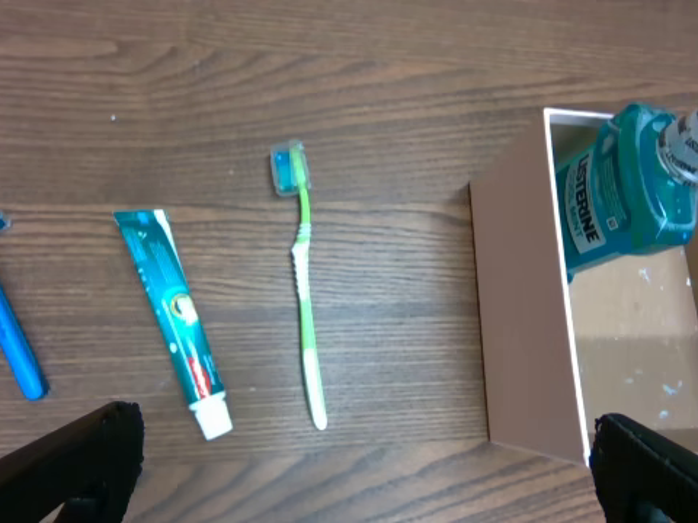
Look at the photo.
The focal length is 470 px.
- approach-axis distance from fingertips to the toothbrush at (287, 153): 24.6 cm.
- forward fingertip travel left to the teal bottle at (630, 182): 15.3 cm.
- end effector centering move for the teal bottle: Right by 13.0 cm, up by 0.7 cm.
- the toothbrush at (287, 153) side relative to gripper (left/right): Left.
